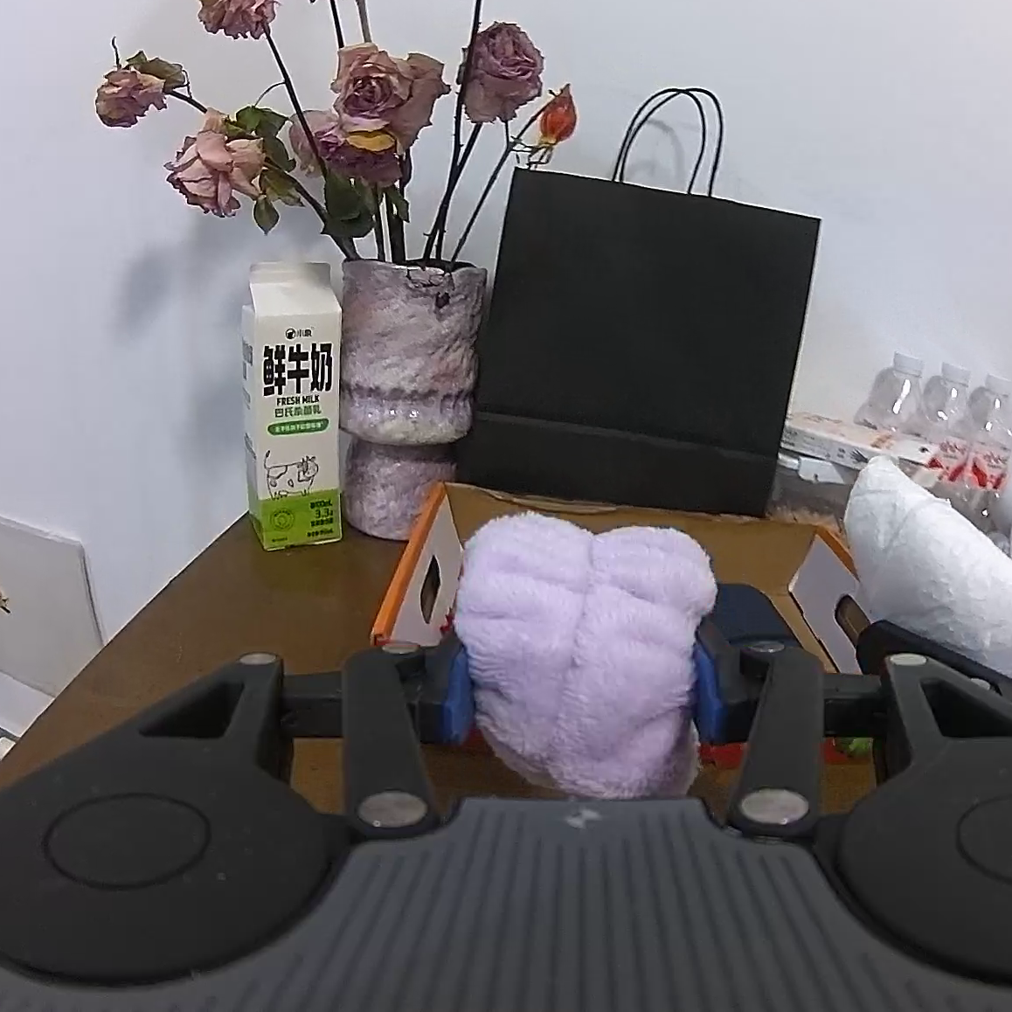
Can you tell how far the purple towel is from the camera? Somewhere near 120mm.
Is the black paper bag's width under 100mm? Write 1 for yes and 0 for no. 0
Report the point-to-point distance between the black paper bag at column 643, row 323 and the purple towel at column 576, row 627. ~416mm
